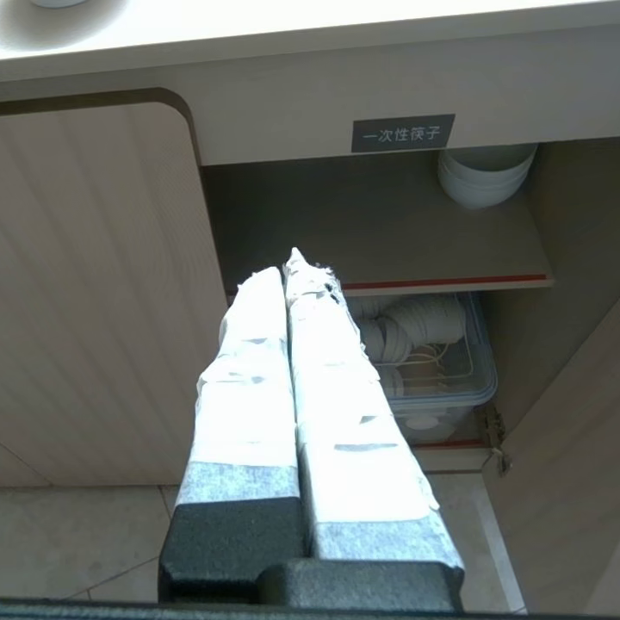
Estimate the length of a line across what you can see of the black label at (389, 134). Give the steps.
True size: about 6.7 cm
Endpoints: (352, 136), (450, 131)
Apparent size = sqrt((450 - 352)^2 + (136 - 131)^2) = 98 px
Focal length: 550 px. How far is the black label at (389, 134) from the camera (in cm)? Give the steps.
Distance from the camera = focal length * true size / apparent size = 550 * 6.7 / 98 = 37.6 cm
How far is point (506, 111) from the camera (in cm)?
35.7
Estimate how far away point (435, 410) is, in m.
0.86
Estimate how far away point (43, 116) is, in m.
0.35
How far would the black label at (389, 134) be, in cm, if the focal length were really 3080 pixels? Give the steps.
Distance from the camera = focal length * true size / apparent size = 3080 * 6.7 / 98 = 210.6 cm
